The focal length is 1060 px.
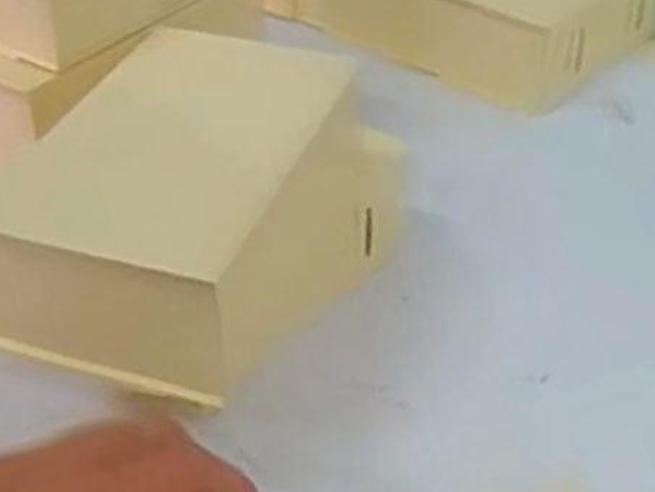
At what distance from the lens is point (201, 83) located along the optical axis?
443mm

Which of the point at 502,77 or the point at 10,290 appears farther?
the point at 502,77

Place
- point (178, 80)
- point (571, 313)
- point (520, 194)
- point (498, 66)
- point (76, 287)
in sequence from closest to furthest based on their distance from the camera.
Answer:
point (76, 287) → point (178, 80) → point (571, 313) → point (520, 194) → point (498, 66)

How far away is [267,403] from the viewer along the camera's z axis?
1.513 feet

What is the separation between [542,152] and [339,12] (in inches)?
7.04

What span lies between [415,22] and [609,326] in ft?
0.86

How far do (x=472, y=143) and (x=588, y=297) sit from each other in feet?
0.51

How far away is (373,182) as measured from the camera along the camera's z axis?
0.52 meters

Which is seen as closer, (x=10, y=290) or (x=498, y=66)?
(x=10, y=290)

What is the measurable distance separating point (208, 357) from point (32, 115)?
0.15 metres

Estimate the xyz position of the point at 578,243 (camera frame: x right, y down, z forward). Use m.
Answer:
(0.132, -0.001, 0.560)

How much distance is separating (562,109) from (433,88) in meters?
0.09

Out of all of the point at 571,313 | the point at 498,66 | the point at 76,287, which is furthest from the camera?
the point at 498,66

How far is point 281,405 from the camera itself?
0.46m

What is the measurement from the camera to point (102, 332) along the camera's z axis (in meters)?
0.38

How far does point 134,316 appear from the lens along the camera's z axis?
36.8cm

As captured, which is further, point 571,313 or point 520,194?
point 520,194

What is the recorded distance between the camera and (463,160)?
0.64 meters

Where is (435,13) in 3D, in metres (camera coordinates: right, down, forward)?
(0.069, -0.148, 0.674)

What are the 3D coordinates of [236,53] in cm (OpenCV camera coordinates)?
(-4.0, -8.5, 46.3)

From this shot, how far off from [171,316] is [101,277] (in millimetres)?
28

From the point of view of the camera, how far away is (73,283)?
36.7cm

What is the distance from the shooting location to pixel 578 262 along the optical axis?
0.55 m
